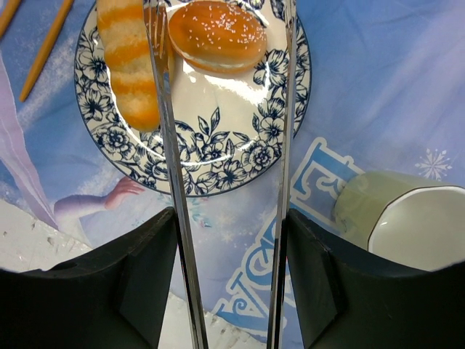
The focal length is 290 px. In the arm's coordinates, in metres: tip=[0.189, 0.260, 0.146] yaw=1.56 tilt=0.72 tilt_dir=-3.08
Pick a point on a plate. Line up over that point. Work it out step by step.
Plate: pixel (218, 178)
Where the gripper would land: (240, 178)
Gap right in the picture ≈ -0.022 m
Gap up in the picture ≈ -0.001 m
Picture right, in the arm's axes = (cos(yaw), sin(yaw)) = (cos(1.56), sin(1.56)) = (0.011, 1.000)
Picture up, in the arm's axes = (-sin(yaw), cos(yaw)) = (-1.000, 0.011)
Move = gap right × picture right + gap up × picture up = -0.022 × (0.011, 1.000) + (-0.001) × (-1.000, 0.011) = (0.001, -0.022) m
New position = tip + move = (0.189, 0.260) + (0.001, -0.022) = (0.190, 0.238) m
Length of the move = √(0.001² + (-0.022)²) = 0.022 m
Lined up before the move (within 0.02 m)? 0.022 ≥ 0.02, so no
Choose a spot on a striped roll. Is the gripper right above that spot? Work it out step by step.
Striped roll: pixel (131, 65)
Where the gripper would land: (240, 178)
Gap right in the picture ≈ -0.089 m
Gap up in the picture ≈ 0.098 m
Picture right, in the arm's axes = (cos(yaw), sin(yaw)) = (cos(1.56), sin(1.56)) = (0.011, 1.000)
Picture up, in the arm's axes = (-sin(yaw), cos(yaw)) = (-1.000, 0.011)
Move = gap right × picture right + gap up × picture up = -0.089 × (0.011, 1.000) + 0.098 × (-1.000, 0.011) = (-0.099, -0.088) m
New position = tip + move = (0.189, 0.260) + (-0.099, -0.088) = (0.090, 0.172) m
Length of the move = √((-0.099)² + (-0.088)²) = 0.132 m
Lined up (within 0.02 m)? 0.132 ≥ 0.02, so no
